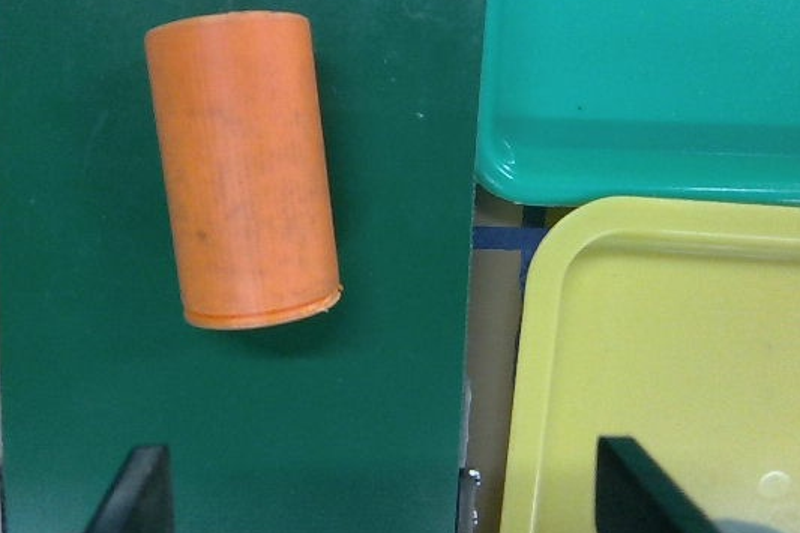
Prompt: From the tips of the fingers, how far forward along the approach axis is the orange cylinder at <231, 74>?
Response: 2.2 cm

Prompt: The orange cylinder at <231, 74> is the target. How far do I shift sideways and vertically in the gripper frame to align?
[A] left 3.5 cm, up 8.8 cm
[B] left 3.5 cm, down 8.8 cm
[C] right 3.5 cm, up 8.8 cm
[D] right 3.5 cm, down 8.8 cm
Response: A

